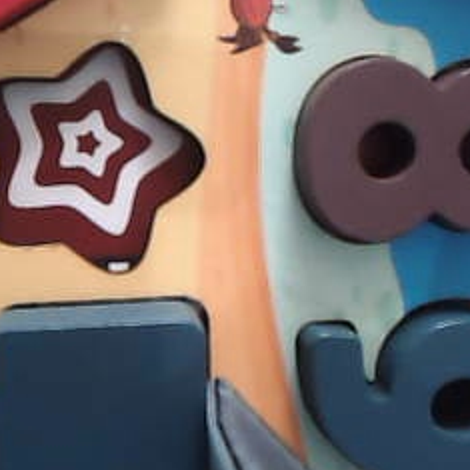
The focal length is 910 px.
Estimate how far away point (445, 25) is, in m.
0.142
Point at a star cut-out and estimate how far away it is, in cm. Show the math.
Location: (93, 203)
Opposite edges: (87, 52), (99, 265)
Apparent span = √((99 - 87)² + (265 - 52)²) = 213 px
Real span ≈ 3.4 cm
Distance from the camera = focal length × real span / apparent span = 910 × 3.4 / 213 = 14.5 cm
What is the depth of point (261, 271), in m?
0.147
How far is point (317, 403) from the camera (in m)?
0.144
